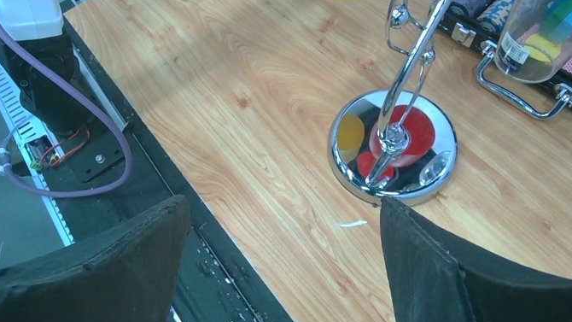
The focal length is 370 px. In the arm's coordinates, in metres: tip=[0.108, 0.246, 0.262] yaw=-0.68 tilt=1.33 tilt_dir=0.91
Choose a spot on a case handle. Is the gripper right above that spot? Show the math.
Case handle: at (571, 98)
Where the gripper would land: (313, 285)
Gap right in the image ≈ 0.293 m
Gap up in the image ≈ 0.188 m
Image right, in the arm's axes = (cos(yaw), sin(yaw)) = (cos(-0.68), sin(-0.68)) = (0.778, -0.629)
Image up, in the arm's axes = (-sin(yaw), cos(yaw)) = (0.629, 0.778)
Move = gap right × image right + gap up × image up = 0.293 × (0.778, -0.629) + 0.188 × (0.629, 0.778) = (0.346, -0.038) m
Goal = tip + move = (0.108, 0.246) + (0.346, -0.038) = (0.454, 0.208) m
Distance to move = √(0.346² + (-0.038)²) = 0.348 m
Lined up (within 0.02 m)? 0.348 ≥ 0.02, so no
